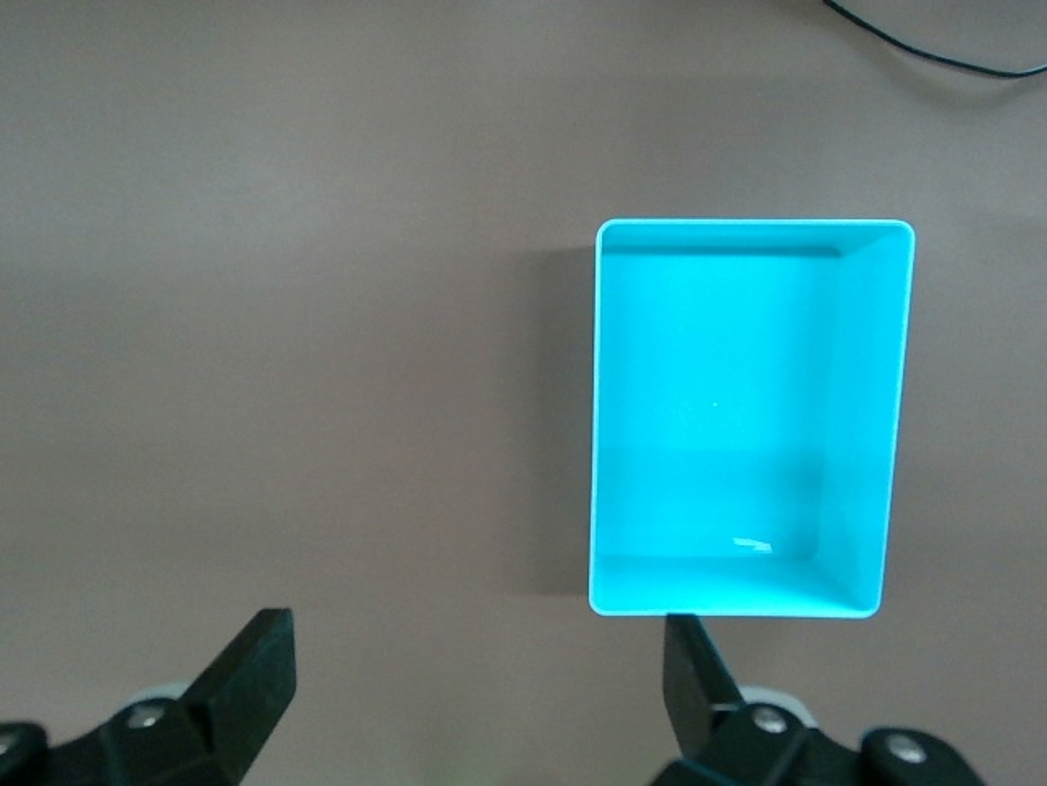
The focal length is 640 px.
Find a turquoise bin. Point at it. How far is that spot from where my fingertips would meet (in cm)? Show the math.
Where the fingertips would meet: pixel (485, 626), depth ≈ 16.4 cm
Turquoise bin: pixel (746, 383), depth ≈ 59.3 cm
Ahead = object depth − fingertip depth = 59.3 − 16.4 = 42.9 cm
Right of the fingertips ≈ 21.6 cm
Down from the fingertips ≈ -7.1 cm
Total distance = √(ahead² + right² + down²) = √(42.9² + 21.6² + (-7.1)²) = 48.6 cm
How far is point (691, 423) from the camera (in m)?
0.60
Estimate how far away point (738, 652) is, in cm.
62.9
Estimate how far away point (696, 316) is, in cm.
58.5
